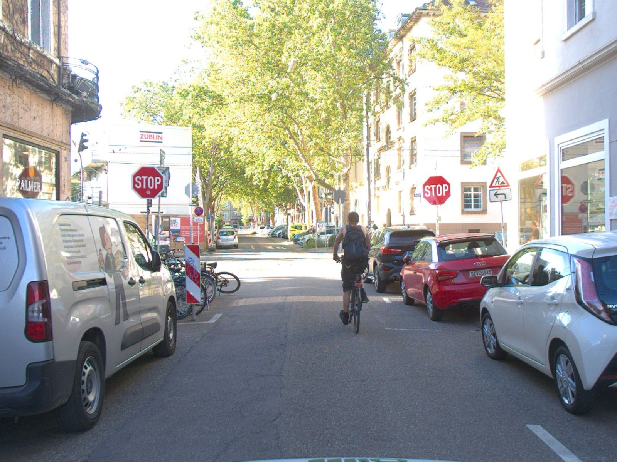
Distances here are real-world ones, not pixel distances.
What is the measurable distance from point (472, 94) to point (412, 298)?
37.0 feet

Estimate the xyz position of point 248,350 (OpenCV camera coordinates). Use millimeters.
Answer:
(-765, 1453, 7945)

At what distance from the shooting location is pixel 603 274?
5277mm

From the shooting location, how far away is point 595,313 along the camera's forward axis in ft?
17.0

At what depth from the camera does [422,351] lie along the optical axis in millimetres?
7965

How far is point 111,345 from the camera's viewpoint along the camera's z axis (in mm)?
5512

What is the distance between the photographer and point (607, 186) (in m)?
11.6

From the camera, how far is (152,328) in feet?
22.2

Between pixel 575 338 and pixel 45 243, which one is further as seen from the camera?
pixel 575 338

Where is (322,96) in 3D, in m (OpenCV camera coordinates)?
(0.83, -7.50, 36.44)

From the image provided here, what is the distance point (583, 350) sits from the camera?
5.08m

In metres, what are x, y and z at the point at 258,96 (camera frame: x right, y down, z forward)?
(-3.29, -8.37, 40.69)

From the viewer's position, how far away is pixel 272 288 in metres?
16.7

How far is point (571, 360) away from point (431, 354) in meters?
2.55

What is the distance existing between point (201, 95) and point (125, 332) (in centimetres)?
4000

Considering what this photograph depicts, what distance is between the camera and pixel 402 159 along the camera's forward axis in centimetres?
4765

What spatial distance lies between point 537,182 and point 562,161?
2237 millimetres

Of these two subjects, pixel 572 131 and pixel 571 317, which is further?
pixel 572 131

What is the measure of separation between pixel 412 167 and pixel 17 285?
134 ft

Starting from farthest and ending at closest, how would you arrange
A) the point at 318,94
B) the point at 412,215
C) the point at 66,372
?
1. the point at 412,215
2. the point at 318,94
3. the point at 66,372

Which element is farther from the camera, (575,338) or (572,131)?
(572,131)

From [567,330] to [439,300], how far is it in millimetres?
5330

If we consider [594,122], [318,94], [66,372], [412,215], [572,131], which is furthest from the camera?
[412,215]
